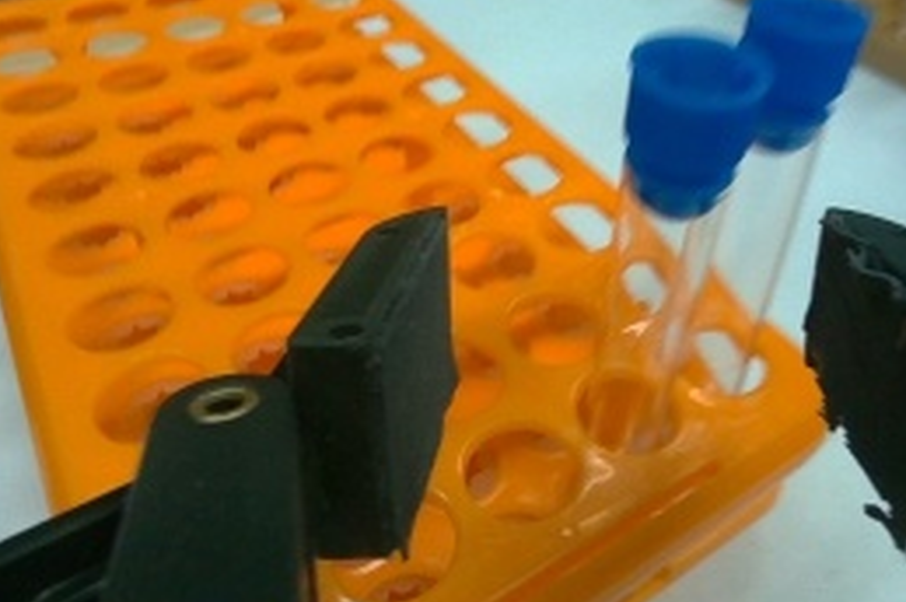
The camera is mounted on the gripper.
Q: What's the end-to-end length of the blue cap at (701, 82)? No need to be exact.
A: Around 2 cm.
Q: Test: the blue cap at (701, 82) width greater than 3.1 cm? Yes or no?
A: No.
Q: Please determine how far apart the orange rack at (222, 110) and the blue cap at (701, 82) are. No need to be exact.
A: Around 15 cm.
